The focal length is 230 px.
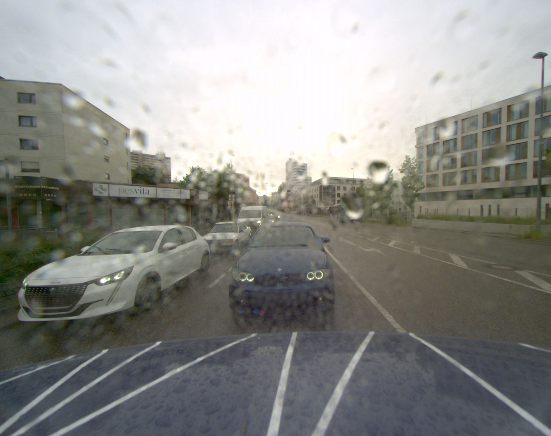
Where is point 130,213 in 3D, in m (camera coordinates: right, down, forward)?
(-11.06, -0.31, 18.64)

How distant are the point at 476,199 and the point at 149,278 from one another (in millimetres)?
52723

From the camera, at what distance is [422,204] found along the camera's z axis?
4759 centimetres

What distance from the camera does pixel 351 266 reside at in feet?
23.6

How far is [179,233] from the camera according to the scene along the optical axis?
232 inches

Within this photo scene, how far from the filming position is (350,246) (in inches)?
443

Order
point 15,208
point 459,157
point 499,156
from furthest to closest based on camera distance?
point 459,157, point 499,156, point 15,208

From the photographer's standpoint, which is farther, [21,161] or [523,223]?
[21,161]

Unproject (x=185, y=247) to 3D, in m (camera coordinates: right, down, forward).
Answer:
(-2.18, 0.73, 5.85)

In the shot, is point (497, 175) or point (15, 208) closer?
point (15, 208)

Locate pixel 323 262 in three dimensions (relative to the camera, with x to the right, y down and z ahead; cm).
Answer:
(89, 81, 409)

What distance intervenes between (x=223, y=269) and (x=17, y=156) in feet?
124

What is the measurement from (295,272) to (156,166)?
85542 mm

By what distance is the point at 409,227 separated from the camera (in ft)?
69.2

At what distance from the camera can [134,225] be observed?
62.0ft

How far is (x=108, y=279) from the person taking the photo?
374 centimetres

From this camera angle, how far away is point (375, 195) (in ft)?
107

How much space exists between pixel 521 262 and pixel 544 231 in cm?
923

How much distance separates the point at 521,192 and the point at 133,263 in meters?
52.5

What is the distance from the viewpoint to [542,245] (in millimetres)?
9557

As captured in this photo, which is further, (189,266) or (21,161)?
(21,161)

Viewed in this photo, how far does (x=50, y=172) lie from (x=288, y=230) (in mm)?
37959

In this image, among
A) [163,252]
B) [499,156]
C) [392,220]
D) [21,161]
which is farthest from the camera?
[499,156]
